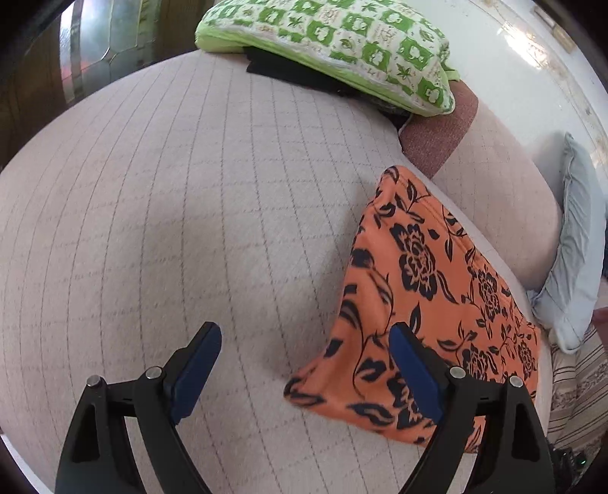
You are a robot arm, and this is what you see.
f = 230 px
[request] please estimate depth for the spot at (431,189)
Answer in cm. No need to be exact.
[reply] 39 centimeters.
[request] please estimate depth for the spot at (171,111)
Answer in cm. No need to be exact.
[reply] 24 centimeters.
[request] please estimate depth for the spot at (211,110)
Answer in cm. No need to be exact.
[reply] 26 centimeters.
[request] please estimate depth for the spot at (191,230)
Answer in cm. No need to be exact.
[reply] 18 centimeters.
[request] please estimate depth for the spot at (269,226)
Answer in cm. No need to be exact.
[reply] 21 centimeters.
